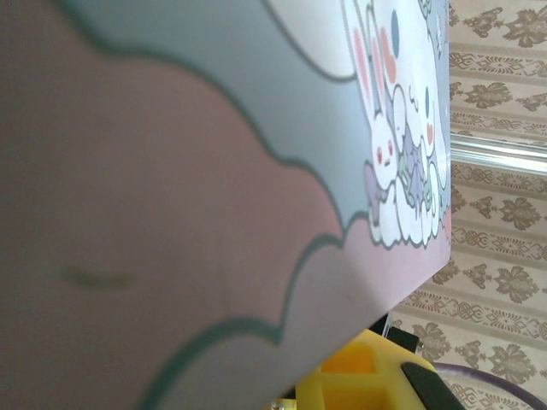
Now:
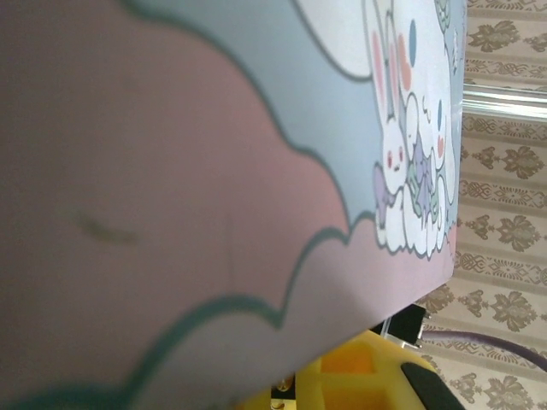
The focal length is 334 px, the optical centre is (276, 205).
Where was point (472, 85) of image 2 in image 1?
[469, 137]
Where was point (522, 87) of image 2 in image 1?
[518, 141]
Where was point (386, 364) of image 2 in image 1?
on the gripper
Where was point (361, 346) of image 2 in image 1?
on the gripper
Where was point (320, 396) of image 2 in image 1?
on the gripper
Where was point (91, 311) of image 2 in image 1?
out of view
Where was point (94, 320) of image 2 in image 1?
out of view
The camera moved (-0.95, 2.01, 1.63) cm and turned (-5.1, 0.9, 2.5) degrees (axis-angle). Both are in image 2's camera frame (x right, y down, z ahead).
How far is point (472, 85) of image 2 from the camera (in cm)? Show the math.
In image 1: (469, 137)
Lens distortion: small
Corrected for the turn = (469, 137) rotated by (5.1, -0.9, -2.5) degrees = (463, 98)
Disparity in y = 98 - 85 = 13 px
Pixels from centre = 98 - 205 = -107 px
Depth = (focal length * move down - pixels from centre * move ahead) / disparity = (334 * 2.01 - (-107) * 1.63) / 13 = (671.34 - (-174.41)) / 13 = 845.75 / 13 = 65.1 cm
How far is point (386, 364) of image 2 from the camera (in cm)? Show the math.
In image 1: it moves with the camera, so can't triangulate
Depth ≈ 6.4 cm
